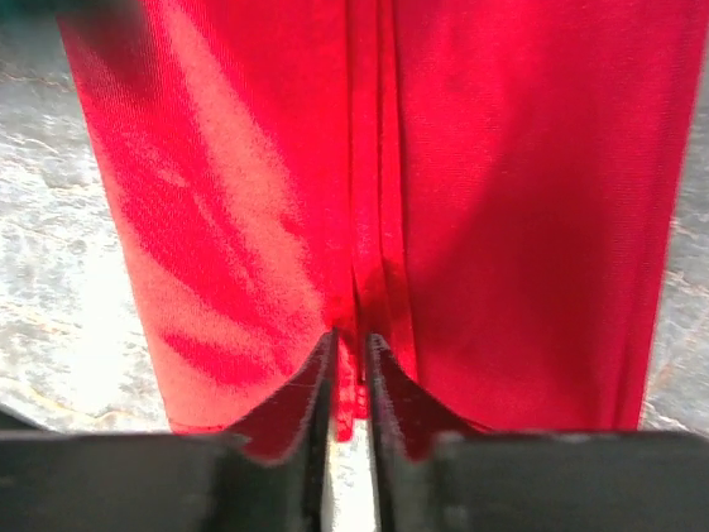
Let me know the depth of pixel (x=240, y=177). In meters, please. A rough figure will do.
The camera is 0.14 m from pixel (x=240, y=177).

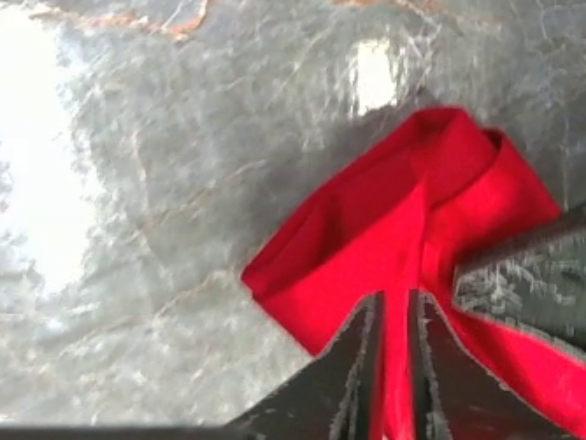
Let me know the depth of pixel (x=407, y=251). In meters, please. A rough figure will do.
The camera is 0.19 m from pixel (x=407, y=251).

